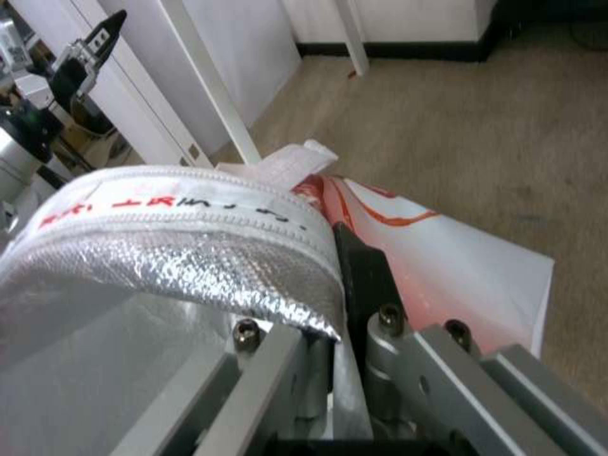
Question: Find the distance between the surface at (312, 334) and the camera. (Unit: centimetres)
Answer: 9.0 cm

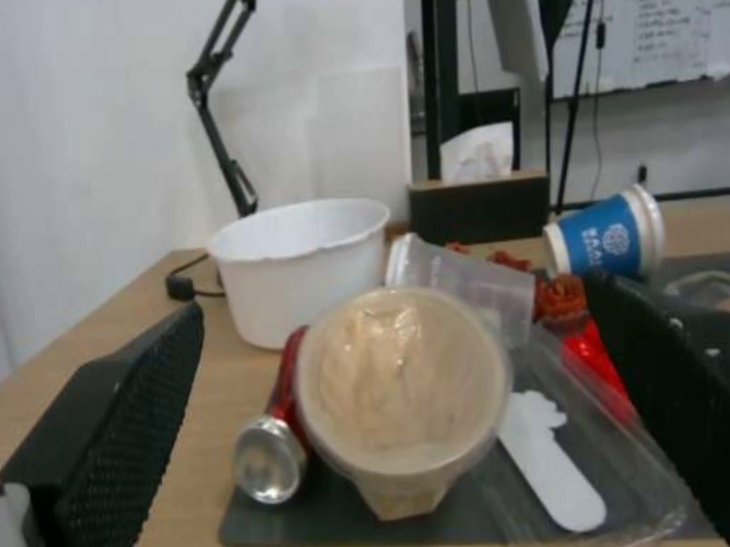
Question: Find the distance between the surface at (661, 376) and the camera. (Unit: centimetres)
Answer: 9.3 cm

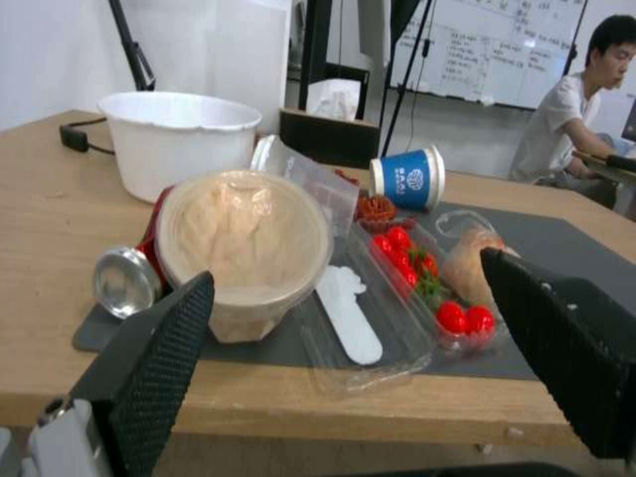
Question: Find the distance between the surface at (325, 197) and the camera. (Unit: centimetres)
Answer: 42.6 cm

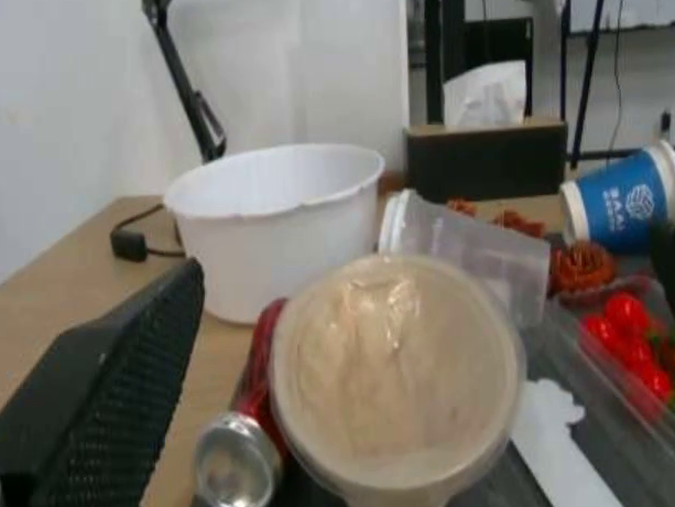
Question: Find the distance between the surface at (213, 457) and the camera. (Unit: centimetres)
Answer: 30.2 cm

